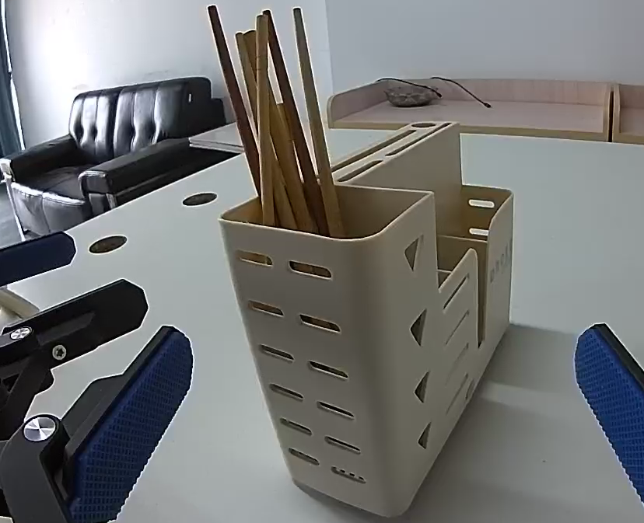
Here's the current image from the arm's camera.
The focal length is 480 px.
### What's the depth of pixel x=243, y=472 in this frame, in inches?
Depth: 10.8 in.

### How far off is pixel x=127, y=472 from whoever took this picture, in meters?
I'd say 0.081 m.

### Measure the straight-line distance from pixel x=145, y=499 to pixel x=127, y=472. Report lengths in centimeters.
Best guess: 22.0 cm.

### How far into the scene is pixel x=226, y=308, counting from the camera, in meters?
0.451 m from the camera.

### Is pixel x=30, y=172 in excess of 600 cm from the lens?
No

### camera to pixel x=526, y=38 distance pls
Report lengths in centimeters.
Pixel x=526, y=38 sits about 121.0 cm away.

